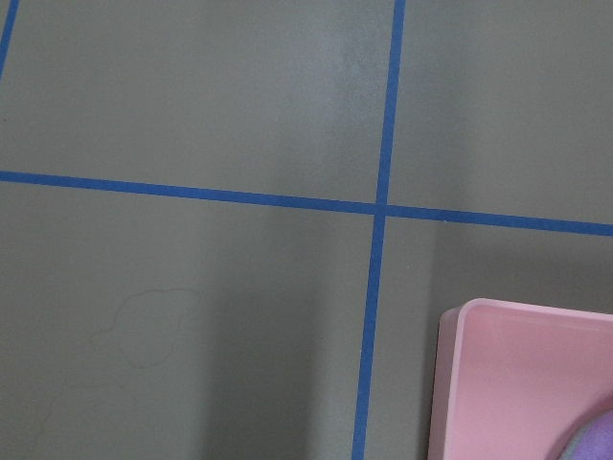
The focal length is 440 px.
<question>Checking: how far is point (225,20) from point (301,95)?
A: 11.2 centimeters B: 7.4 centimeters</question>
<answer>A</answer>
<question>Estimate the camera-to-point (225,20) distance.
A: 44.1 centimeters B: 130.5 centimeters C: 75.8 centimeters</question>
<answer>A</answer>
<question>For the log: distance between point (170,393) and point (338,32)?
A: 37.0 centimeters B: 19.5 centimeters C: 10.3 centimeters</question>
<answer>A</answer>
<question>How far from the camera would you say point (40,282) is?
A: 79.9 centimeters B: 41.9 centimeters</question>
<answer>B</answer>
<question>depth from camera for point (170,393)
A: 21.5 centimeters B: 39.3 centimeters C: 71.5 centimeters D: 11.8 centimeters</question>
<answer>B</answer>
